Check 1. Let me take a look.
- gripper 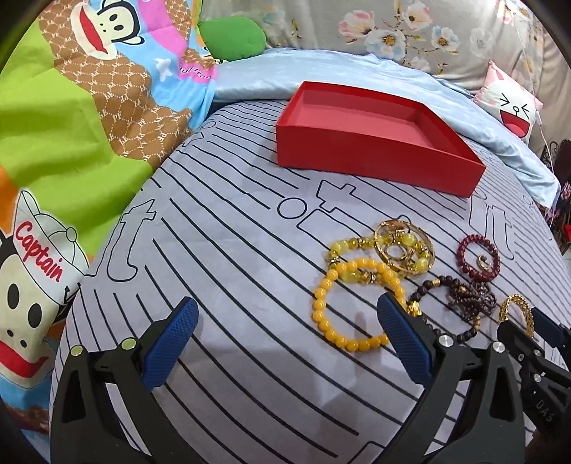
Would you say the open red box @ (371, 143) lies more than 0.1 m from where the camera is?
yep
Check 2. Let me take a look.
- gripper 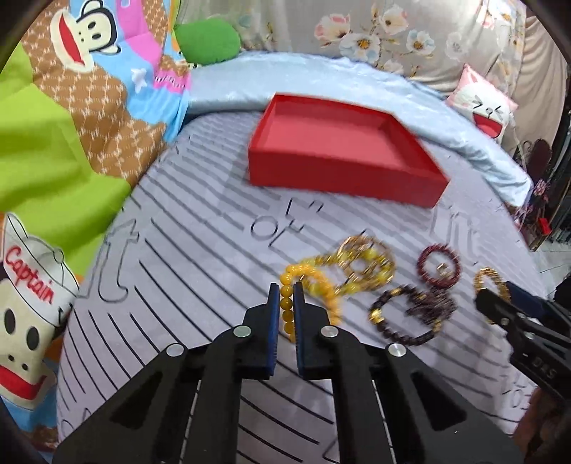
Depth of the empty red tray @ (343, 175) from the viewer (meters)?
0.221 m
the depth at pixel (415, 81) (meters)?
0.845 m
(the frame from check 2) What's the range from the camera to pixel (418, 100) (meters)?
0.621 m
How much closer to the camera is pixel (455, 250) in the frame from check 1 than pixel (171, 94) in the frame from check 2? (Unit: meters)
0.206 m
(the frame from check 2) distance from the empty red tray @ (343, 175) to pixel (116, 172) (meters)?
0.297 m
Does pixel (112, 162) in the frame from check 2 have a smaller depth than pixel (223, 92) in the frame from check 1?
yep
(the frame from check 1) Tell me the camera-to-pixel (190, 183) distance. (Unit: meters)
0.214 m
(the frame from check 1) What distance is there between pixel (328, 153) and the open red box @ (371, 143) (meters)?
0.044 m
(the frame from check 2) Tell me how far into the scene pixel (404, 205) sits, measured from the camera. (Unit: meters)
0.246 m
